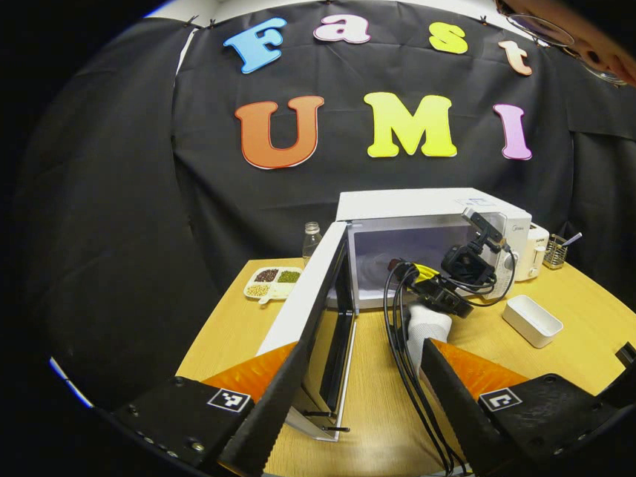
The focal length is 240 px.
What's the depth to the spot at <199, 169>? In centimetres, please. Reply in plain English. It's 73.9 centimetres away.
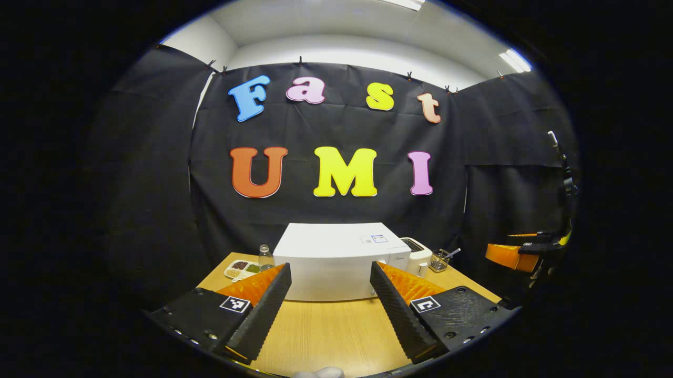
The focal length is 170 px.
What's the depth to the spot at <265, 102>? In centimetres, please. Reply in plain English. It's 73.6 centimetres away.
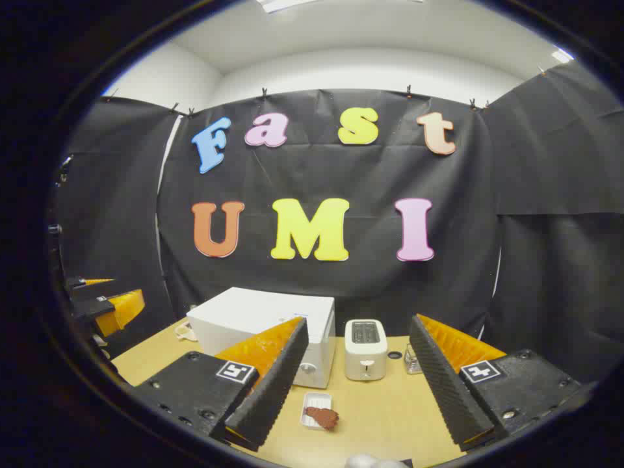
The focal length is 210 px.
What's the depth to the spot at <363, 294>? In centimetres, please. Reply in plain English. It's 86.6 centimetres away.
